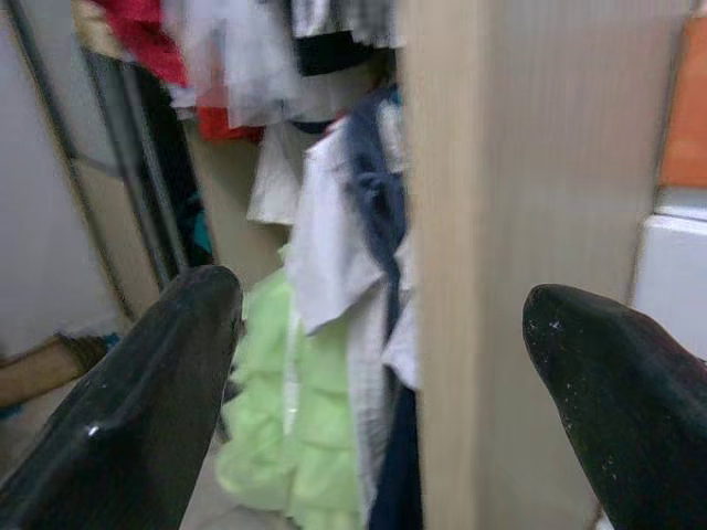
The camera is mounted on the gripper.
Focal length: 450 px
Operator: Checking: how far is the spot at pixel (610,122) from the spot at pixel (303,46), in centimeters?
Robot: 36.9 cm
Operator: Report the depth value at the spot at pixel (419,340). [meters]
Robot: 0.288 m
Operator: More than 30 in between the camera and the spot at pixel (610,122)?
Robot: no
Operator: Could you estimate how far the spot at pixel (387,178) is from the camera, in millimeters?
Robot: 497 mm
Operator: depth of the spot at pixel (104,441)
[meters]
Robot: 0.055 m
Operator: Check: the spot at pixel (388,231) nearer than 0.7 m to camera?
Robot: yes
